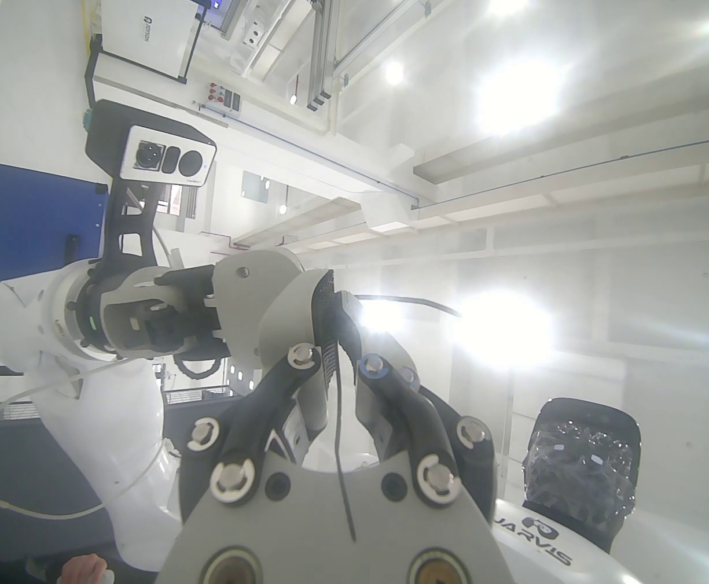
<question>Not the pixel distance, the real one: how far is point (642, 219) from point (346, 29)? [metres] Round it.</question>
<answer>4.9 metres</answer>
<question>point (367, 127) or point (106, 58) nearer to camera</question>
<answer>point (106, 58)</answer>
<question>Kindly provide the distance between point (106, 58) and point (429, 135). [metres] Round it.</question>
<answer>4.5 metres</answer>
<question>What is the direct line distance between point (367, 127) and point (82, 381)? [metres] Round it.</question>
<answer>5.9 metres</answer>
